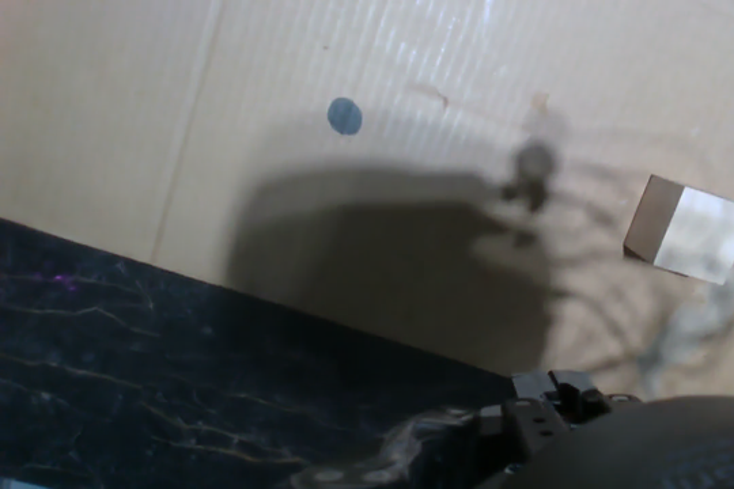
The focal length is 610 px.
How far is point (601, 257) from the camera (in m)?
0.42
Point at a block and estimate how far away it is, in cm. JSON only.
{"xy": [689, 224], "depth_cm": 36.8}
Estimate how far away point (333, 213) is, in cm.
39.8
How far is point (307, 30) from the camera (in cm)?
36.7
